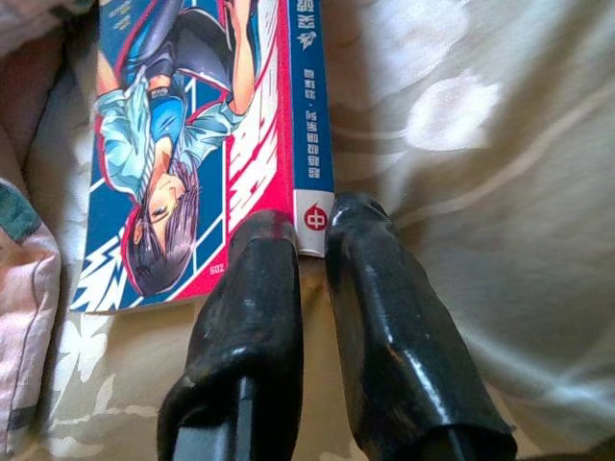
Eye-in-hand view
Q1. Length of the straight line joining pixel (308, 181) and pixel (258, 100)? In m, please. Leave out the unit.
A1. 0.045

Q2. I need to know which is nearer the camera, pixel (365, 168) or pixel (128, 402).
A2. pixel (365, 168)

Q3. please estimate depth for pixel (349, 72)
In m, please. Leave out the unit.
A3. 0.125

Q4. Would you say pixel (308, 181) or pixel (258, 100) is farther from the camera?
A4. pixel (258, 100)

